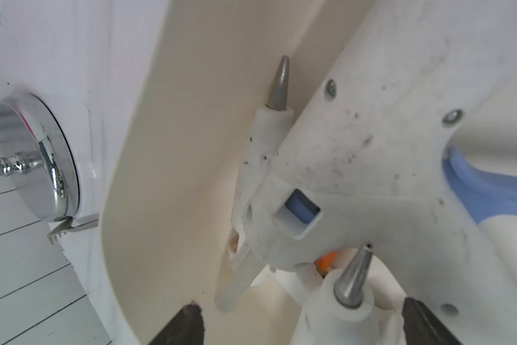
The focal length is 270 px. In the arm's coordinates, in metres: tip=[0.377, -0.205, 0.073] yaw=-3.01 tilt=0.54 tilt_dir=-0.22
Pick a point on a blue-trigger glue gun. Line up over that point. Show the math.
Blue-trigger glue gun: pixel (378, 165)
Going straight down, the gripper lands at: (348, 229)
Error right in the picture ≈ 0.023 m
Error up in the picture ≈ 0.052 m
Picture right, in the arm's axes = (cos(yaw), sin(yaw)) = (cos(-3.01), sin(-3.01)) = (-0.991, -0.131)
Picture up, in the arm's axes = (-sin(yaw), cos(yaw)) = (0.131, -0.991)
Move = error right · picture right + error up · picture up = 0.023 · (-0.991, -0.131) + 0.052 · (0.131, -0.991) = (-0.016, -0.055) m
Target = tip + move = (0.377, -0.205) + (-0.016, -0.055) = (0.361, -0.260) m
Length of the move = √((-0.016)² + (-0.055)²) = 0.057 m
Lined up before the move (within 0.02 m)? 0.057 ≥ 0.02, so no
